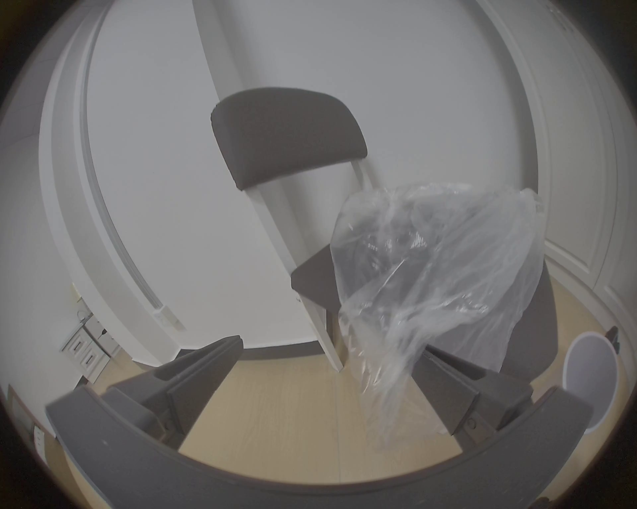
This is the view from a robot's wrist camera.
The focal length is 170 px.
the spot at pixel <202, 240> compared to the spot at pixel <307, 231>, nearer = the spot at pixel <202, 240>
the spot at pixel <330, 410> compared to the spot at pixel <310, 140>, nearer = the spot at pixel <310, 140>
the spot at pixel <210, 234> compared to the spot at pixel <324, 356>, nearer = the spot at pixel <210, 234>
camera range to the spot at pixel <184, 262> = 18 inches
